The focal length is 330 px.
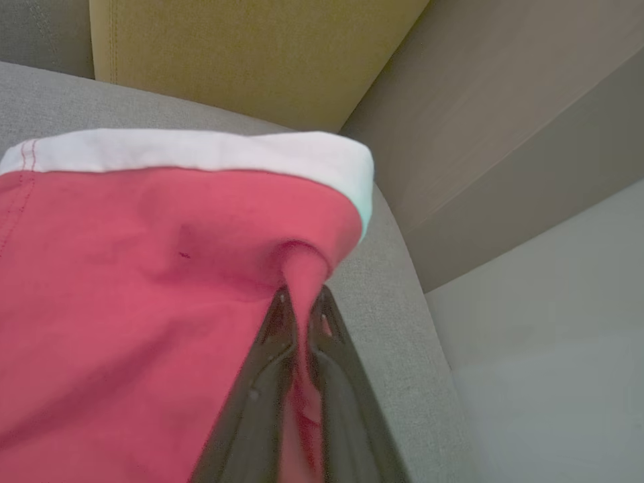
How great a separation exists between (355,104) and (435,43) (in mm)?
103

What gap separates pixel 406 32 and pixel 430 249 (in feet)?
0.77

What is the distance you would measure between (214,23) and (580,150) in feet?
1.09

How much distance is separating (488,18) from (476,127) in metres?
0.10

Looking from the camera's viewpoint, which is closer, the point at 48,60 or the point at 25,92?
the point at 25,92

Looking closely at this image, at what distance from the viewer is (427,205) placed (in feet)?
1.23

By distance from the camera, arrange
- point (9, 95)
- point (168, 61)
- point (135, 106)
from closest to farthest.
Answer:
1. point (9, 95)
2. point (135, 106)
3. point (168, 61)

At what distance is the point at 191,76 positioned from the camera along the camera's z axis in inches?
13.13

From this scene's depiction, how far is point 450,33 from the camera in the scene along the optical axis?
351mm

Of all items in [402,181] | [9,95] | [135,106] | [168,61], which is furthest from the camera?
[402,181]

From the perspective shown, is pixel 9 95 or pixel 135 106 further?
pixel 135 106

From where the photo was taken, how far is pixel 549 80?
279 mm

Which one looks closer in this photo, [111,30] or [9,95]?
[9,95]

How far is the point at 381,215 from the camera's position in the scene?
35.1cm

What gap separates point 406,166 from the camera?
0.40m

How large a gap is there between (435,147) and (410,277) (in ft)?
0.48

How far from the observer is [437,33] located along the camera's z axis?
1.189 feet

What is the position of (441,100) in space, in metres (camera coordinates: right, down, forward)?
(0.122, -0.145, 0.360)

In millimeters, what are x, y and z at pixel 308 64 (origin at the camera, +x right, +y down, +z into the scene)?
(-14, -182, 353)

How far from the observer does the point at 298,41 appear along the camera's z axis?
330mm

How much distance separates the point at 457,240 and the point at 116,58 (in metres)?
0.40

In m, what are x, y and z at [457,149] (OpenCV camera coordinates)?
(0.134, -0.090, 0.346)

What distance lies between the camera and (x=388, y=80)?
41.4 cm
